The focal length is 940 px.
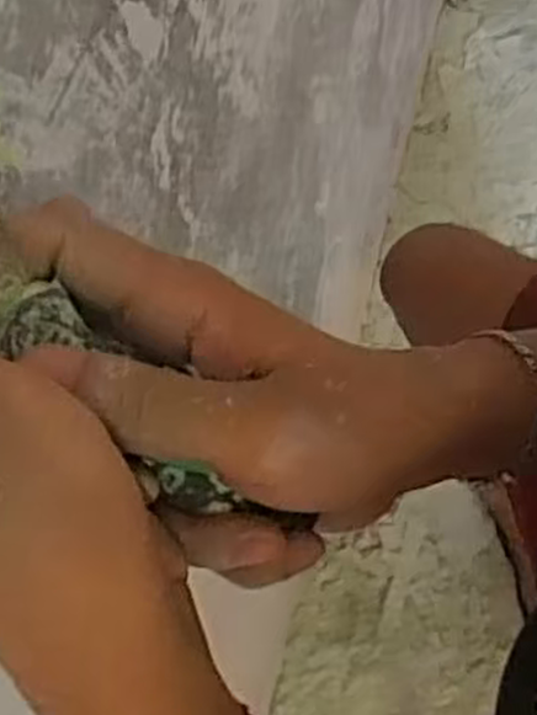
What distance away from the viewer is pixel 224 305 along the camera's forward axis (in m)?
0.259

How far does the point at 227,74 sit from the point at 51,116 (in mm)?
205

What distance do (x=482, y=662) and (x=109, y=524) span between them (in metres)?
0.912

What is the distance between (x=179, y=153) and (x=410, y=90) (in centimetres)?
84.7

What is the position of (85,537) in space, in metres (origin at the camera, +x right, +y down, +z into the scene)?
(-0.039, 0.037, 0.221)

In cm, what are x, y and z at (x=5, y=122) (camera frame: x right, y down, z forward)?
(-9.9, -8.9, 35.5)

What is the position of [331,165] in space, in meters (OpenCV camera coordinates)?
(0.060, -0.183, 0.876)

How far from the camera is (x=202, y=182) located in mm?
567

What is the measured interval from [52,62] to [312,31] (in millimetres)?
405

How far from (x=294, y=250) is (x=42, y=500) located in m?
0.583

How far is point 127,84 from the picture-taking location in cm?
44.0

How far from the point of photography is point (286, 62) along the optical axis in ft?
2.223

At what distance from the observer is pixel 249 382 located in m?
0.253

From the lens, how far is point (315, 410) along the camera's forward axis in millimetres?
249

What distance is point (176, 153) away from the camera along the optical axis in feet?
1.680

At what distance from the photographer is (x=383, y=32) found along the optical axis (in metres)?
0.991

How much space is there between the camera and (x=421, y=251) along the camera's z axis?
0.784m

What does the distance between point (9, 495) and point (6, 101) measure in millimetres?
190
